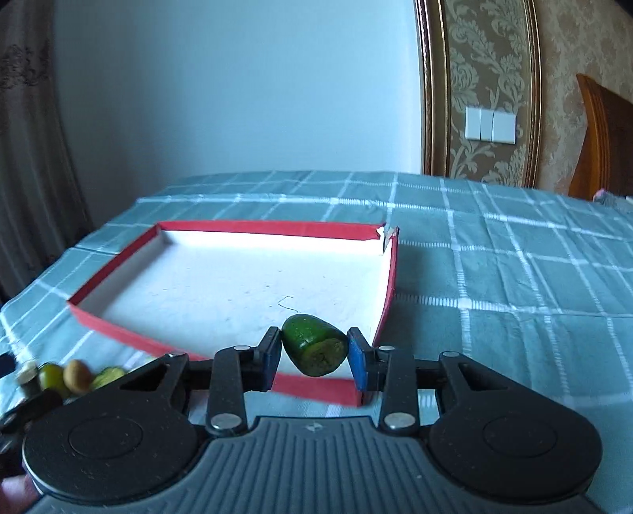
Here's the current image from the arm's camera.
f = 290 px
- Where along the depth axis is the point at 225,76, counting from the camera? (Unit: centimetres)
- Depth: 70.2cm.
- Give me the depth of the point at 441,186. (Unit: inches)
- Roughly 19.8in from the viewpoint.
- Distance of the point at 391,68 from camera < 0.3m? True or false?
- False
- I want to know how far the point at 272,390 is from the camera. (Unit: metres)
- The point at 272,390 sits about 0.192m away.
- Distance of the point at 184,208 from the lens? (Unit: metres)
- Depth: 0.526m.
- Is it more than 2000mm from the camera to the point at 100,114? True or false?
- False
